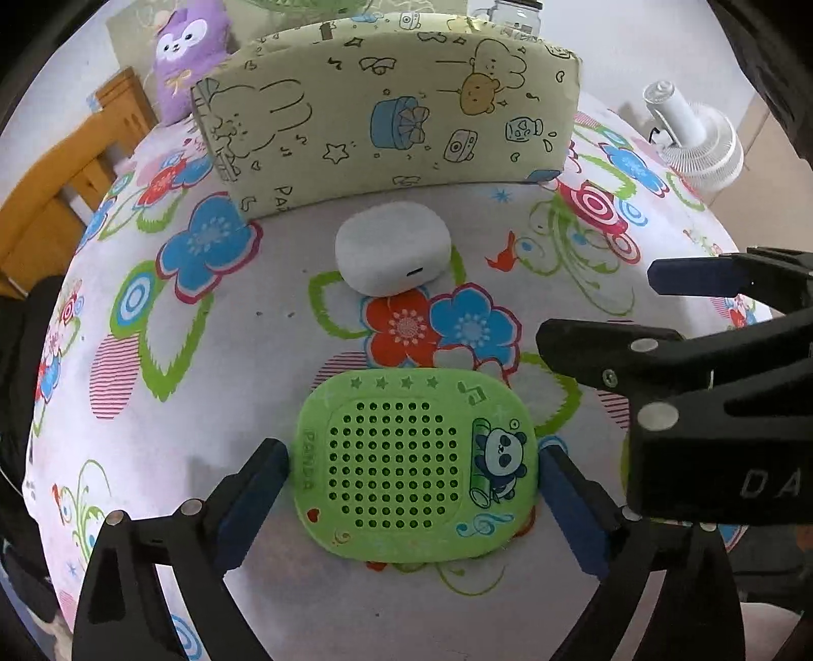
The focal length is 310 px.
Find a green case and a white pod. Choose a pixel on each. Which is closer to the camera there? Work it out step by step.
Green case: pixel (417, 468), depth: about 10.4 cm
White pod: pixel (393, 248), depth: about 12.7 cm
Depths: 10.4 < 12.7
Closer to the camera: green case
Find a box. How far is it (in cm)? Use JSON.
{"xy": [392, 117], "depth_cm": 11.8}
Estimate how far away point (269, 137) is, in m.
0.111
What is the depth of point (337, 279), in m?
0.144
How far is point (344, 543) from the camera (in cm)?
9.4
